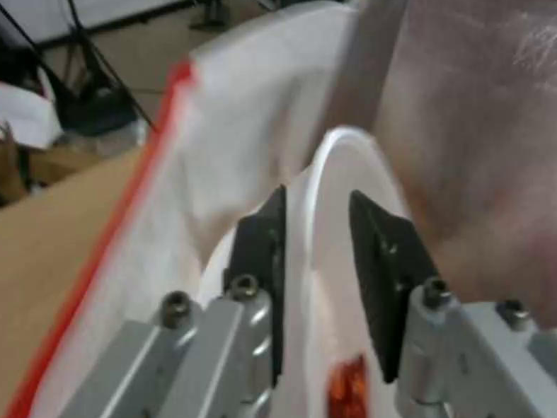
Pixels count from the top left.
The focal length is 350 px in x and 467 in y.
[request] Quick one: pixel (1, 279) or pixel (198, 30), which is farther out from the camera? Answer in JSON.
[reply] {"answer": "pixel (198, 30)"}
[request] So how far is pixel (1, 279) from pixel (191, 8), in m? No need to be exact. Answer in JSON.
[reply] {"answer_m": 2.8}
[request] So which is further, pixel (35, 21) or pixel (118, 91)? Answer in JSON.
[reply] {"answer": "pixel (35, 21)"}
